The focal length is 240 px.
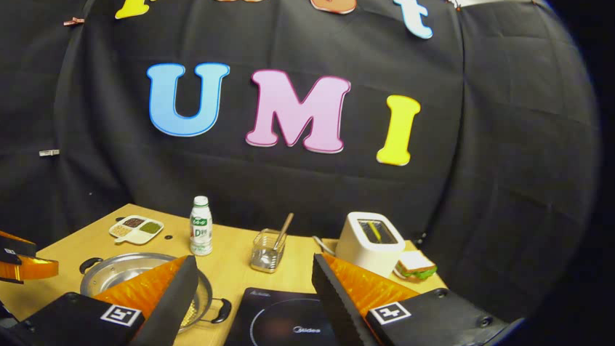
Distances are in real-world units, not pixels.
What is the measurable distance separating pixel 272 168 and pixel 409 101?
0.674 meters

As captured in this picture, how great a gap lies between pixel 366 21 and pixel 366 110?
1.539 ft

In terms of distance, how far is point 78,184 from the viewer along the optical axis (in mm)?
652

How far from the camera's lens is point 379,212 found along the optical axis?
101.1cm

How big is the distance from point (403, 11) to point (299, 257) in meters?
1.287

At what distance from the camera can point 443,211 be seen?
1.055 m

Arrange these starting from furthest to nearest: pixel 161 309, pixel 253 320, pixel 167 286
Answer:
pixel 253 320 > pixel 167 286 > pixel 161 309

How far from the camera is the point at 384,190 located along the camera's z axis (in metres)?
0.986

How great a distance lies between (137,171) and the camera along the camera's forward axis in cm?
76.3

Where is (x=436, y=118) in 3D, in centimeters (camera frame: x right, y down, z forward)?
(62.5, -26.8, 95.7)

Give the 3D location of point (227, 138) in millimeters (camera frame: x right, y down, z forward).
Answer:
(-298, -147, 829)

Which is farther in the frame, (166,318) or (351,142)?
(351,142)

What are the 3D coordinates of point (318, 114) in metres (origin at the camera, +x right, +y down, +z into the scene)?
(0.045, -0.248, 0.856)

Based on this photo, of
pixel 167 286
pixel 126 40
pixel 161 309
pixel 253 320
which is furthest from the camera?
pixel 126 40

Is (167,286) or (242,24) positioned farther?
(242,24)

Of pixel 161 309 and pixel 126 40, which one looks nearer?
pixel 161 309

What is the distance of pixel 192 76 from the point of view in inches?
28.99

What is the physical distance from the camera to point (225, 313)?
311 millimetres

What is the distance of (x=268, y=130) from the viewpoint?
33.11 inches

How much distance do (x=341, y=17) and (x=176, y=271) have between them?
3.561 feet

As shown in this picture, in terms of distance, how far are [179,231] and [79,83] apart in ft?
2.719

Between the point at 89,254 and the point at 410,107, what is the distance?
1291 mm

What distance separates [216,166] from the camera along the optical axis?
0.848m
